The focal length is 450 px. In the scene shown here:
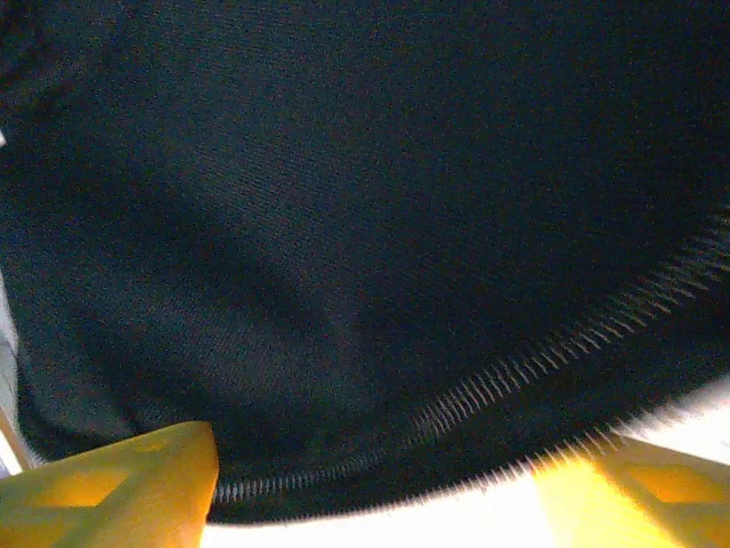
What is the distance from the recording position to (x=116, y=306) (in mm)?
151

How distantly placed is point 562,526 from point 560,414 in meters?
0.02

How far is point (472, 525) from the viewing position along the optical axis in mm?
166

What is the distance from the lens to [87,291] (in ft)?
0.51

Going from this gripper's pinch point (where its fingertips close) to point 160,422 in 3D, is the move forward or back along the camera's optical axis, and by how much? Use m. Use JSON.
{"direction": "forward", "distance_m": 0.051}

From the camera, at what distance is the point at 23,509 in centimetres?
6.1

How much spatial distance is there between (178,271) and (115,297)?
0.03m

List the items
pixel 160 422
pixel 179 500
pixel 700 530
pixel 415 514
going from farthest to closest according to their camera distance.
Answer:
pixel 415 514, pixel 160 422, pixel 179 500, pixel 700 530

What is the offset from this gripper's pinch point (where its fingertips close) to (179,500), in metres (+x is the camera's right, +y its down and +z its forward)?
(-0.034, 0.005, -0.015)

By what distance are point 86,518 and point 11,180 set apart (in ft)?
0.56

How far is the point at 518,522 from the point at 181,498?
12.6 cm

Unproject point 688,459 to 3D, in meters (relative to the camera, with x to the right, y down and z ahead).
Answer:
(0.052, 0.029, 0.071)

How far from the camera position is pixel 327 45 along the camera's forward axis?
0.12 meters

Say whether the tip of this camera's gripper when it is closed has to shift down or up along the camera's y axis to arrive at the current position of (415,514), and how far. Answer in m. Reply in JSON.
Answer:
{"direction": "down", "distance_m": 0.059}

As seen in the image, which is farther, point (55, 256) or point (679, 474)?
point (55, 256)

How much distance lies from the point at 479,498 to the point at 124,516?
134mm

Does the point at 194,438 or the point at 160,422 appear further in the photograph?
the point at 160,422

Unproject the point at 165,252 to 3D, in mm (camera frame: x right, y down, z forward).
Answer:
(-68, -9, 150)

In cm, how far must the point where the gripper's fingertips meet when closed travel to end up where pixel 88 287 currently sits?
12.0

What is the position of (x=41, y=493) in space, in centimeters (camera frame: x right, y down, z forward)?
(-4.8, 3.2, 6.6)

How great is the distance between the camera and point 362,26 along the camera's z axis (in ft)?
0.40

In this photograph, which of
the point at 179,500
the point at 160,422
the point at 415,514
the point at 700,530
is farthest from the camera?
the point at 415,514

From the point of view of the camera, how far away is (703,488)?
66 millimetres

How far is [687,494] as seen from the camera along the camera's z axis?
69 millimetres

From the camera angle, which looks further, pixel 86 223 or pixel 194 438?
pixel 86 223

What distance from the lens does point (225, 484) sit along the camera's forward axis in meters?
0.12
